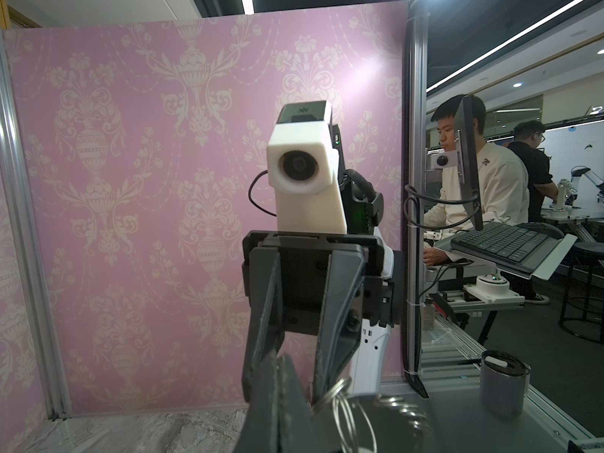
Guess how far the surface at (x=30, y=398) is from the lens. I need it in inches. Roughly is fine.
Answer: Approximately 24 in.
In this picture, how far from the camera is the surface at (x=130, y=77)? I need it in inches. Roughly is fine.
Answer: 23 in, roughly.
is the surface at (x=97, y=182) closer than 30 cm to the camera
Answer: no
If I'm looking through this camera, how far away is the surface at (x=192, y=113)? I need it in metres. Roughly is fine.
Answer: About 0.61 m from the camera.
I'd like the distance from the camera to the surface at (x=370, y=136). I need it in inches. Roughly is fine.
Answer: Estimated at 26 in.
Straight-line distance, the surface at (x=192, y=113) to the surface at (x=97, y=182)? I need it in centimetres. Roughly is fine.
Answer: About 30 cm.
